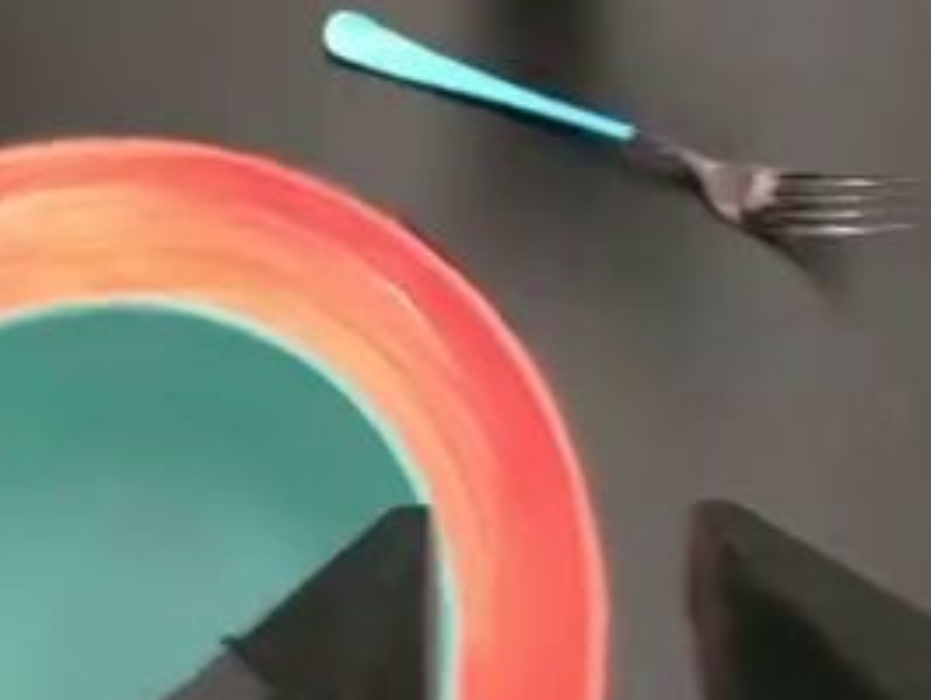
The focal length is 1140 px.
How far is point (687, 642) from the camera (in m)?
0.31
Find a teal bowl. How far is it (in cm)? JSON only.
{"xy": [50, 512], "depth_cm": 27.0}
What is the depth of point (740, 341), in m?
0.34
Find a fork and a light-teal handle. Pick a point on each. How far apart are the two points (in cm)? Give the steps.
Fork: at (775, 204), depth ≈ 36.6 cm
Light-teal handle: at (362, 40), depth ≈ 38.2 cm
Gap across the image ≈ 14.6 cm
Depth gap = 38.2 − 36.6 = 1.6 cm
Total distance = √(gap across the image² + depth gap²) = √(14.6² + 1.6²) = 14.7 cm
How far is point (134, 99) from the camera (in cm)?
36.8
